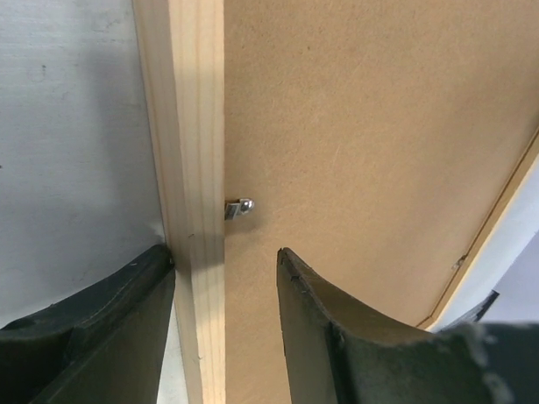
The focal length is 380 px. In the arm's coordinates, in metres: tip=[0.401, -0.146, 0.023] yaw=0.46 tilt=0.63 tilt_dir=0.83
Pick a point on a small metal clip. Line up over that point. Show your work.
Small metal clip: at (238, 208)
Where the gripper would land: (222, 253)
Gap right in the image ≈ 0.013 m
Gap up in the image ≈ 0.013 m
Image right, in the arm's axes = (cos(yaw), sin(yaw)) = (cos(0.46), sin(0.46)) = (0.896, 0.444)
Image up, in the arm's axes = (-sin(yaw), cos(yaw)) = (-0.444, 0.896)
Move = gap right × image right + gap up × image up = 0.013 × (0.896, 0.444) + 0.013 × (-0.444, 0.896) = (0.006, 0.017) m
New position = tip + move = (0.401, -0.146) + (0.006, 0.017) = (0.407, -0.129) m
Distance to move = √(0.006² + 0.017²) = 0.018 m
Lined up before the move (within 0.02 m)? 0.018 < 0.02, so yes
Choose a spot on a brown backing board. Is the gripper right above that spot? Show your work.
Brown backing board: at (388, 89)
Where the gripper would land: (222, 253)
Gap right in the image ≈ 0.092 m
Gap up in the image ≈ 0.044 m
Image right, in the arm's axes = (cos(yaw), sin(yaw)) = (cos(0.46), sin(0.46)) = (0.896, 0.444)
Image up, in the arm's axes = (-sin(yaw), cos(yaw)) = (-0.444, 0.896)
Move = gap right × image right + gap up × image up = 0.092 × (0.896, 0.444) + 0.044 × (-0.444, 0.896) = (0.063, 0.080) m
New position = tip + move = (0.401, -0.146) + (0.063, 0.080) = (0.464, -0.066) m
Distance to move = √(0.063² + 0.080²) = 0.102 m
Lined up (within 0.02 m)? 0.102 ≥ 0.02, so no
